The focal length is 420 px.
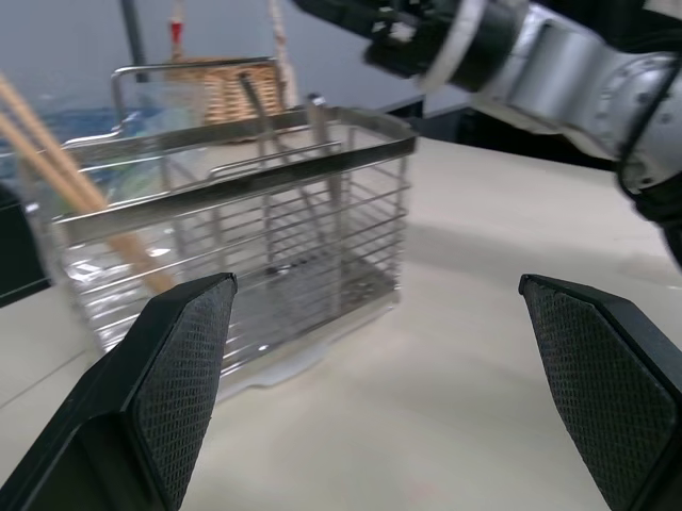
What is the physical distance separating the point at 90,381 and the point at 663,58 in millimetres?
280

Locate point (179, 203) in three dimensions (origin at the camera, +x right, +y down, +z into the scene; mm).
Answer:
(-69, -23, 182)

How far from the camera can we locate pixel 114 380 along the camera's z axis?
0.195 feet

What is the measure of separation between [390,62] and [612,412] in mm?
209

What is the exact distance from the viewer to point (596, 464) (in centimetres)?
7.2

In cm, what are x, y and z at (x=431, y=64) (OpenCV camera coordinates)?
(4.8, -10.2, 22.3)

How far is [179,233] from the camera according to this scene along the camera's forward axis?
216 mm

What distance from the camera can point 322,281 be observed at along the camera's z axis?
11.76 inches

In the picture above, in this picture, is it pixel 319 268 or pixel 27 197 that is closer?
pixel 27 197

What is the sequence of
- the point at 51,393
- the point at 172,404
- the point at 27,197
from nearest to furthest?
the point at 172,404, the point at 27,197, the point at 51,393

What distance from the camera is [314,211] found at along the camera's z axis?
0.873ft

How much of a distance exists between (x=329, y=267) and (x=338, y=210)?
4.6 cm

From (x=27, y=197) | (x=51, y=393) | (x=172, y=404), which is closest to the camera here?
(x=172, y=404)

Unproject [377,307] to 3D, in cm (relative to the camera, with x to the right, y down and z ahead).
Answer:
(3.0, 4.0, 33.8)

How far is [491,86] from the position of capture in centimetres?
23.3

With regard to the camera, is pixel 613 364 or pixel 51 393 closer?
pixel 613 364

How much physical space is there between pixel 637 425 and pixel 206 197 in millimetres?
171

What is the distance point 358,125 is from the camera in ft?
0.941

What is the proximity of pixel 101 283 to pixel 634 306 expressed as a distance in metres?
0.211

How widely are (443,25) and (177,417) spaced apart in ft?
0.710

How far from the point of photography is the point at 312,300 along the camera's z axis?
301mm

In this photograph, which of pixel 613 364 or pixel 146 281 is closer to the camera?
pixel 613 364

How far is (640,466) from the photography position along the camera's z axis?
61 mm
